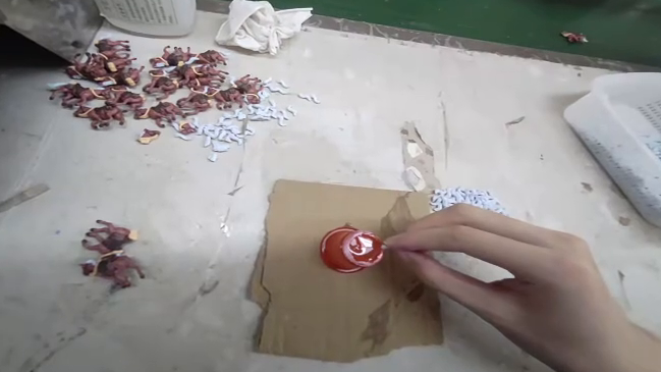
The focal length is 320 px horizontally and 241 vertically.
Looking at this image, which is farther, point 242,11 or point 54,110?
point 242,11

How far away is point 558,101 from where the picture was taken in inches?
14.50

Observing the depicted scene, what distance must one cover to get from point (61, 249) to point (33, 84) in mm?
159

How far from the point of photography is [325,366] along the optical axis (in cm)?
21.4

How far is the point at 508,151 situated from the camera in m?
0.320

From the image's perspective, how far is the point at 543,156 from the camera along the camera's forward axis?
0.332 meters

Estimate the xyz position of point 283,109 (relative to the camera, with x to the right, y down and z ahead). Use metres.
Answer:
(-0.041, -0.087, 0.260)

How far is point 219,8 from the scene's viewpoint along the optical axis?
0.265 m

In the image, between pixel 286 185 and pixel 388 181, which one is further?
pixel 388 181

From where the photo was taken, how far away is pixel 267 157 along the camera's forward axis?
245 millimetres

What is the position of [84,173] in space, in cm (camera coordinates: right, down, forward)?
(-16.6, -1.1, 20.4)

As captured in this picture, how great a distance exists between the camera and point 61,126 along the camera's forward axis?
205 mm

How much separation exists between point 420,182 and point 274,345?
0.183 meters

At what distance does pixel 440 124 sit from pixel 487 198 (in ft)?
0.323

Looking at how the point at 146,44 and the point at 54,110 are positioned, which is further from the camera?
the point at 146,44

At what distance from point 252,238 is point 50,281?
11.7 centimetres

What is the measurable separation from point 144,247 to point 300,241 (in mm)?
100

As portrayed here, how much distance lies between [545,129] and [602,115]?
0.049 metres

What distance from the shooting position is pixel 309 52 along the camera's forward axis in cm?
28.7

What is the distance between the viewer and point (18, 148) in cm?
19.6

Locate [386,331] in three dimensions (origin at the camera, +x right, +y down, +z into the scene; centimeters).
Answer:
(3.5, 12.0, 22.8)
